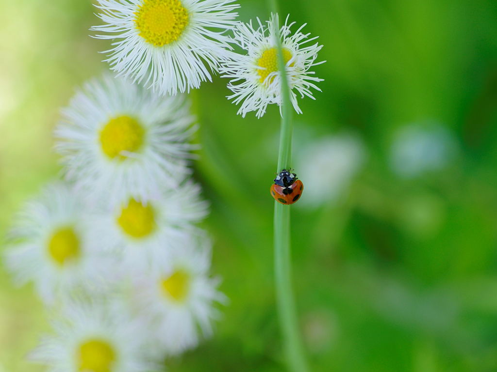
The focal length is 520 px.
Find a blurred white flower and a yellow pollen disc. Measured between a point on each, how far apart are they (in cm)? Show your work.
Blurred white flower: at (124, 139), depth: about 9.3 cm
Yellow pollen disc: at (121, 136), depth: about 9.3 cm
Gap in the image plane: about 0.1 cm
Depth gap = 9.3 - 9.3 = 0.0 cm
Distance = sqrt(gap in the image plane^2 + depth gap^2) = sqrt(0.1^2 + 0.0^2) = 0.1 cm
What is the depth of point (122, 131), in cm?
9.3
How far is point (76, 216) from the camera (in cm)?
12.6
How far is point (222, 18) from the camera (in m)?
0.069
